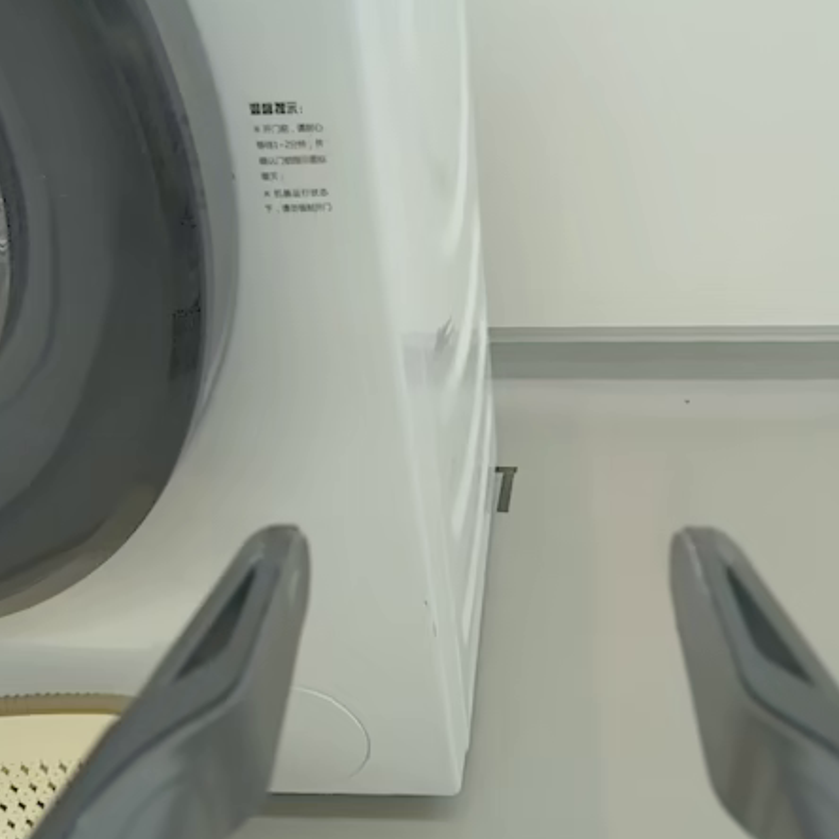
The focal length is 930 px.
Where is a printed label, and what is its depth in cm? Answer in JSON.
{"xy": [290, 133], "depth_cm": 35.4}
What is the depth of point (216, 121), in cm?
34.9
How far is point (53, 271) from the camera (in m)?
0.36
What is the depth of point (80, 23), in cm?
30.7
